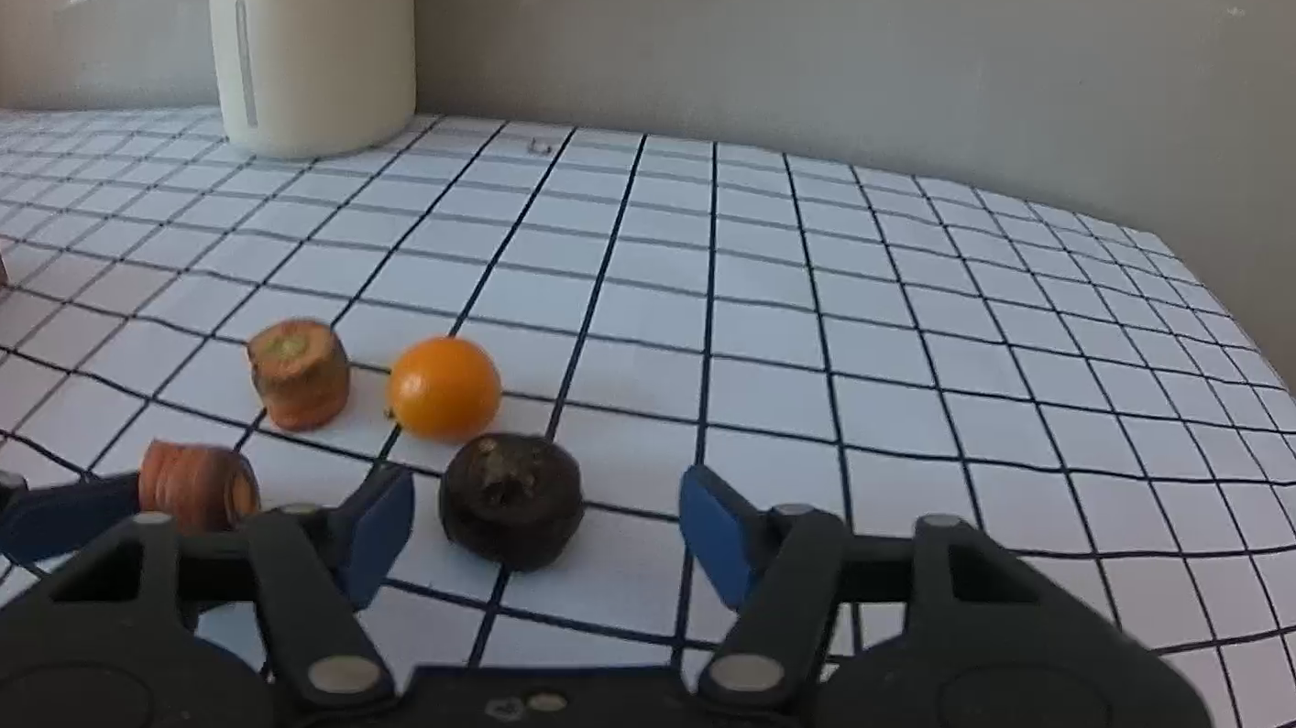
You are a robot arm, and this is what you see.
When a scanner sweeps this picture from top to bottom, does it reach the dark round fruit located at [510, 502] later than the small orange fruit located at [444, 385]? yes
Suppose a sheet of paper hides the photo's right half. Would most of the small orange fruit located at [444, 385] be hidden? no
